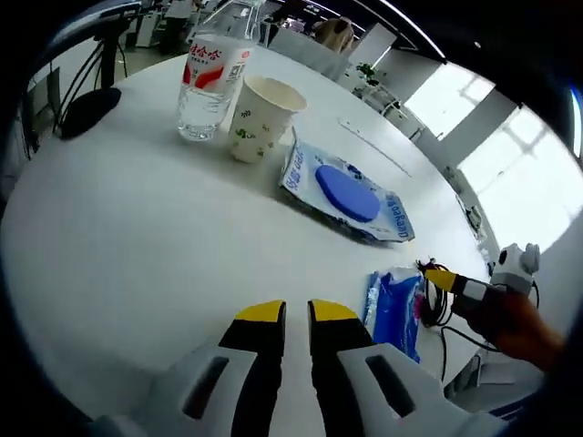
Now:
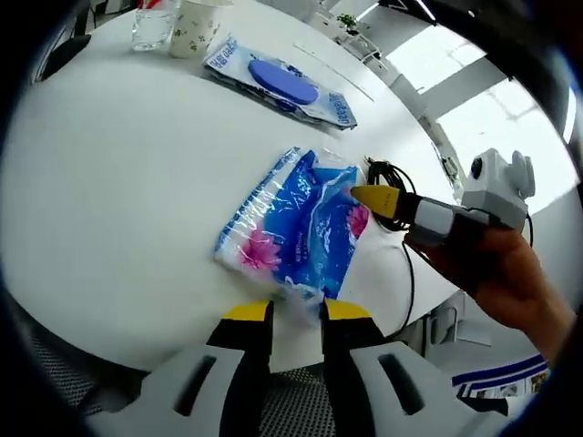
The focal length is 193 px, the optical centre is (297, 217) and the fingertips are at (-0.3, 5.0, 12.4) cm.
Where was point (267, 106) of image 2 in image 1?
[342, 234]
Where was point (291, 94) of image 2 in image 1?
[360, 213]
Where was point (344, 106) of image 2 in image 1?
[403, 214]
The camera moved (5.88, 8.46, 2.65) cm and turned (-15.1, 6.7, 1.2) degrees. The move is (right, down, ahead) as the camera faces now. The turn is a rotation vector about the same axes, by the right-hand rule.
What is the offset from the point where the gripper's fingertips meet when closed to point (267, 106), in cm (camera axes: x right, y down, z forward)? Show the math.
Match in image 1: (342, 234)
Lens distortion: too large to triangulate
Depth ≈ 18.7 cm
Right of the camera ≈ -3.3 cm
Down from the camera ≈ -12.3 cm
Offset = (right, down, depth) − fingertips = (-3.3, -12.3, 18.7) − (-0.3, 5.0, 12.4) = (-3.0, -17.3, 6.3) cm
Would closing now pinch that exact spot? no
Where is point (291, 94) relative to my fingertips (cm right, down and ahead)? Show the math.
Match in image 1: (360, 213)
Lens distortion: too large to triangulate
Depth ≈ 20.1 cm
Right of the camera ≈ -0.8 cm
Down from the camera ≈ -15.0 cm
Offset = (right, down, depth) − fingertips = (-0.8, -15.0, 20.1) − (-0.3, 5.0, 12.4) = (-0.5, -20.0, 7.7) cm
Would closing now pinch that exact spot? no
